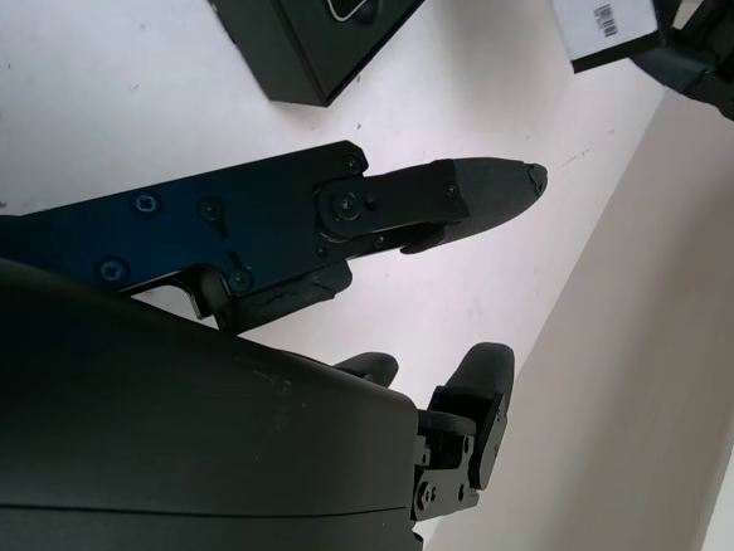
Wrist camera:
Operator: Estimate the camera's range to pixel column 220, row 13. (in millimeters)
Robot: Its depth is about 194 mm.
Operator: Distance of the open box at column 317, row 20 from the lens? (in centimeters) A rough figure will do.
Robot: 18 cm or so.
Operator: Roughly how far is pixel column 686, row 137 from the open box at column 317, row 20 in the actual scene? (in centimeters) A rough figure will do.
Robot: 90 cm or so.
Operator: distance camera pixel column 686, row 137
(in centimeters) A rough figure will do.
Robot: Somewhere near 85 cm.
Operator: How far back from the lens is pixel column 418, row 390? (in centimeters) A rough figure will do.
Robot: The depth is 46 cm.
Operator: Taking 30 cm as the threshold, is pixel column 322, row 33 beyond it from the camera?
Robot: No
